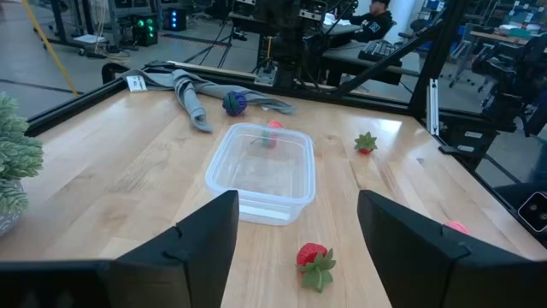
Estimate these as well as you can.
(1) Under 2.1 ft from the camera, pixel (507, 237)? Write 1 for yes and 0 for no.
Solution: 1
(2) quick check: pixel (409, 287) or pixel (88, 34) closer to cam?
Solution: pixel (409, 287)
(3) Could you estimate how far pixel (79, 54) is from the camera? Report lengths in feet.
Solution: 11.8 ft
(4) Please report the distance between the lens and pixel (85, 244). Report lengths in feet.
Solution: 0.9 ft
